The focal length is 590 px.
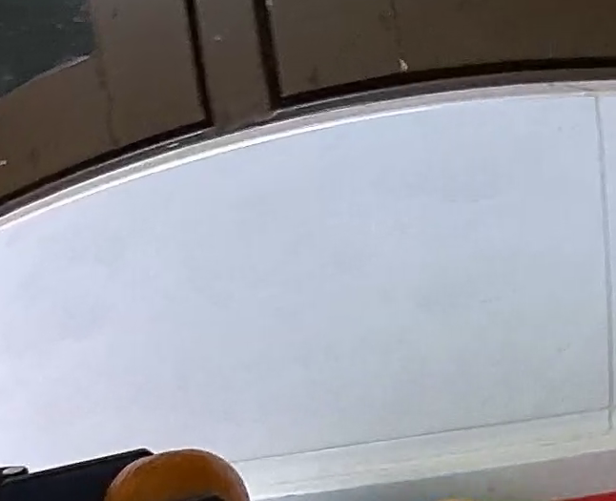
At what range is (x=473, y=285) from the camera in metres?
0.304

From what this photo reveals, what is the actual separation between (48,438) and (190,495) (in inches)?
11.38

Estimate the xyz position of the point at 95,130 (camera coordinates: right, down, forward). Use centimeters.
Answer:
(-15.1, -9.0, 39.1)

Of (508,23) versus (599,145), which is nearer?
(599,145)

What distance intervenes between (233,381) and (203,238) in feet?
0.282

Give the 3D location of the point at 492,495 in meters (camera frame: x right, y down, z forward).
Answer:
(0.107, 0.143, 0.310)

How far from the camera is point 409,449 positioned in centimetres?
33.0

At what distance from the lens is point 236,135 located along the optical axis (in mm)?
349

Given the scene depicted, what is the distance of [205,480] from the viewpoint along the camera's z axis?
145 mm

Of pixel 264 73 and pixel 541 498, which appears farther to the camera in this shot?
pixel 264 73

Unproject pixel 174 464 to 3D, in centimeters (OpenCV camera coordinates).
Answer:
(-3.8, 5.4, 14.7)

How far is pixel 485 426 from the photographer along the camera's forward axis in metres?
0.321

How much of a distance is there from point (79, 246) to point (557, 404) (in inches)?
11.78

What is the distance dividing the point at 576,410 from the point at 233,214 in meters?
0.227

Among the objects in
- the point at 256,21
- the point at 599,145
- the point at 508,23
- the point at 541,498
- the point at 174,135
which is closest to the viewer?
the point at 599,145

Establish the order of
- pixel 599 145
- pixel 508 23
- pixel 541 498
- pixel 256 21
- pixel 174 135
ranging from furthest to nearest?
pixel 174 135
pixel 256 21
pixel 508 23
pixel 541 498
pixel 599 145

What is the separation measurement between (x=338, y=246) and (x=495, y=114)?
0.106 meters

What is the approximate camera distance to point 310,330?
1.067 feet

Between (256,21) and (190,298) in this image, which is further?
(256,21)

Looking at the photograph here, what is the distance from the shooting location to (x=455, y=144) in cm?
28.9

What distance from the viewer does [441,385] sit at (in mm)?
320

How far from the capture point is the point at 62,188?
0.394 m

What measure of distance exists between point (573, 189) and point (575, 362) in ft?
0.329
